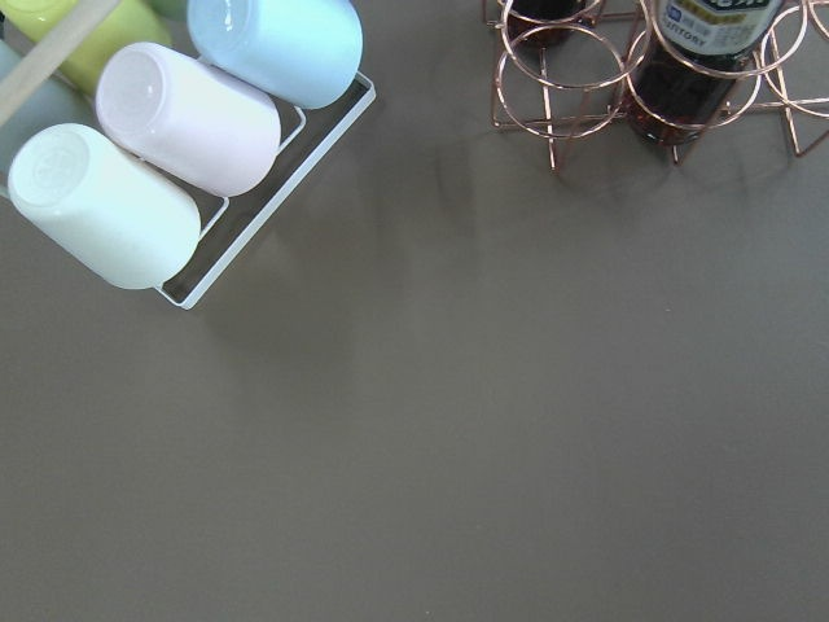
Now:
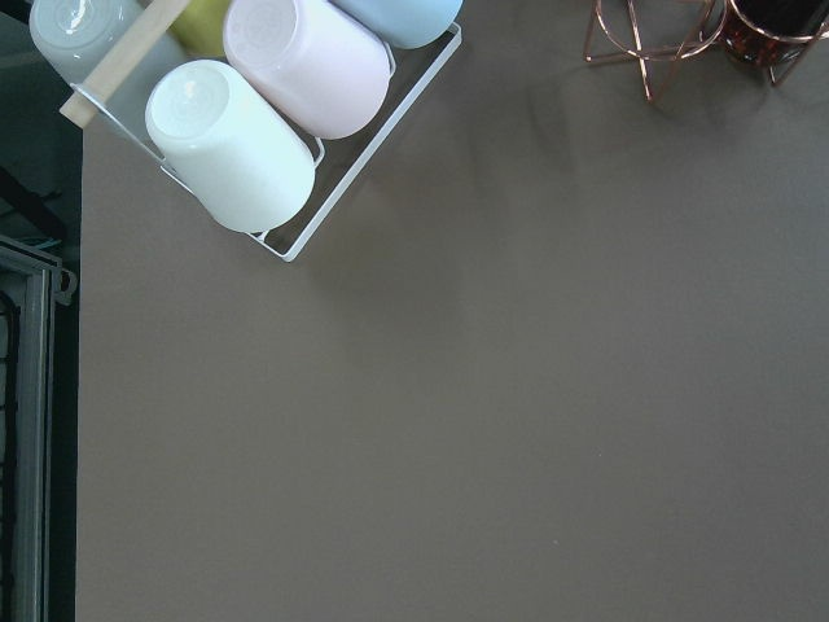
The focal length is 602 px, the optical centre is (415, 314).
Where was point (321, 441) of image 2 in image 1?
[203, 494]
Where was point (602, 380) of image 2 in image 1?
[485, 449]
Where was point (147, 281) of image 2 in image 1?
[42, 319]
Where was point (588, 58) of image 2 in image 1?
[496, 124]
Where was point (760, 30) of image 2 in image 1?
[656, 115]
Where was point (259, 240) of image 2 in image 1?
[156, 287]
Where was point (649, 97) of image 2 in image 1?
[554, 168]
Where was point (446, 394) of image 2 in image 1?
[330, 454]
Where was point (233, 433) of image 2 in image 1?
[116, 481]
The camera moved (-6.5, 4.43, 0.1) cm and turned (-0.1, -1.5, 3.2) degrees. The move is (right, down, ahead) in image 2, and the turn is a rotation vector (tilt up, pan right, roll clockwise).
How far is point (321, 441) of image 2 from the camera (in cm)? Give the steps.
Match in image 1: (203, 494)
Lens distortion: small
Corrected for the turn = (203, 494) rotated by (0.1, 1.5, -3.2) degrees = (231, 502)
Shift in x = 231 - 321 = -90 px
Pixels from centre = 231 - 415 = -184 px
Depth = (focal length * move right - pixels from centre * move ahead) / shift = (602 * (-6.5) - (-184) * 0.1) / (-90) = (-3913 - (-18.4)) / (-90) = -3894.6 / (-90) = 43.3 cm
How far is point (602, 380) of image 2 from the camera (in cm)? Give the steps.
Match in image 1: (485, 449)
Lens distortion: small
Corrected for the turn = (485, 449) rotated by (0.1, 1.5, -3.2) degrees = (508, 444)
Shift in x = 508 - 602 = -94 px
Pixels from centre = 508 - 415 = 93 px
Depth = (focal length * move right - pixels from centre * move ahead) / shift = (602 * (-6.5) - 93 * 0.1) / (-94) = (-3913 - 9.3) / (-94) = -3922.3 / (-94) = 41.7 cm
